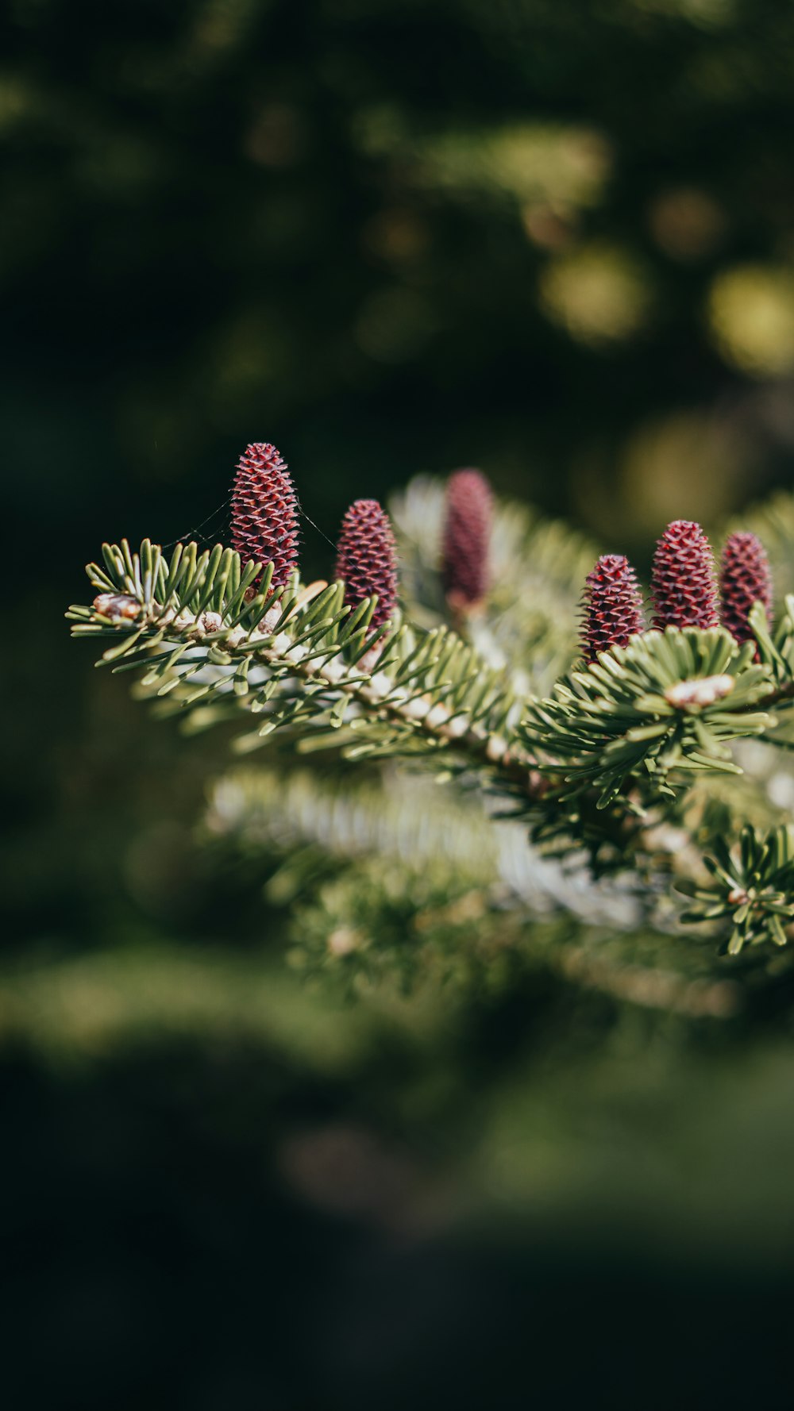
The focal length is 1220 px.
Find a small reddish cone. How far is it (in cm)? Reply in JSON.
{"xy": [264, 511], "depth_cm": 27.3}
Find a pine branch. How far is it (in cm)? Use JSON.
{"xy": [301, 659], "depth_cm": 27.9}
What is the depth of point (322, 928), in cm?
40.7
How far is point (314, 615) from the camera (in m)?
0.28
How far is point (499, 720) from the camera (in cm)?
32.8
